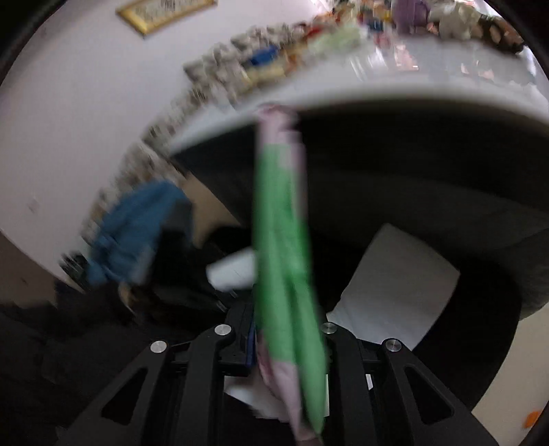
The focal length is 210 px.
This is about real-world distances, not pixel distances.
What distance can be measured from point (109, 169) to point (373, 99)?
1.566m

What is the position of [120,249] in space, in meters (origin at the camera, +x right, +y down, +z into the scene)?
(-0.694, 0.051, 0.750)

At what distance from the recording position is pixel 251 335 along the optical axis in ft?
0.260

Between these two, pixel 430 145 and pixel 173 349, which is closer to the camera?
pixel 173 349

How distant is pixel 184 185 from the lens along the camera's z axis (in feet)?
4.135

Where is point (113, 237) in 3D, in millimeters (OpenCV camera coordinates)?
(-762, -2, 763)

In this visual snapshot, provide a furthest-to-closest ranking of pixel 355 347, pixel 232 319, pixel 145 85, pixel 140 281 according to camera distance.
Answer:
pixel 145 85, pixel 140 281, pixel 232 319, pixel 355 347

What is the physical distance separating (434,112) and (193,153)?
1.139 ft

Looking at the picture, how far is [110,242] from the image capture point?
733mm

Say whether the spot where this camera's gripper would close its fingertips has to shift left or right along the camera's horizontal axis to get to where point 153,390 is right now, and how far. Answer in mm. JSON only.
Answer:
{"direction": "left", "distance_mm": 38}

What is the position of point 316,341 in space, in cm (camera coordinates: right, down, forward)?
(1.3, 3.4, 6.3)

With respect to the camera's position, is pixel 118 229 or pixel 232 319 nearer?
pixel 232 319

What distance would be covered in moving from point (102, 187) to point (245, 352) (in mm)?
1546

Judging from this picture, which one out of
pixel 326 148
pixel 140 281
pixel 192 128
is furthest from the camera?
pixel 192 128

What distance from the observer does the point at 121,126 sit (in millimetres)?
1026

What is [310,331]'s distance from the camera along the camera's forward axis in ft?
0.212

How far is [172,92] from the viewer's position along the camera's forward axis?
121.0 centimetres

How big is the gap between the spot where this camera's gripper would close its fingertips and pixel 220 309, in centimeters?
10.8

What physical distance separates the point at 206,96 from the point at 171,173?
25.83 inches

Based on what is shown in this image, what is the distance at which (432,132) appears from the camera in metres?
0.084

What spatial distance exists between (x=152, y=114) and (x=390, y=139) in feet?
5.514

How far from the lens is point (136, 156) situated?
1066mm

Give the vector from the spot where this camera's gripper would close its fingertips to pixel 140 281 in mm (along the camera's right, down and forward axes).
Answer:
(-151, 12, 65)

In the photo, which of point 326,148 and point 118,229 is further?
point 118,229

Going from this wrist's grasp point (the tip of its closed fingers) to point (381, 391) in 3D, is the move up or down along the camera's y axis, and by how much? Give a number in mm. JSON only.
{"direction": "down", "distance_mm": 18}

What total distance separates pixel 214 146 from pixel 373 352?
0.288 meters

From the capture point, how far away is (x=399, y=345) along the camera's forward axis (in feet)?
0.205
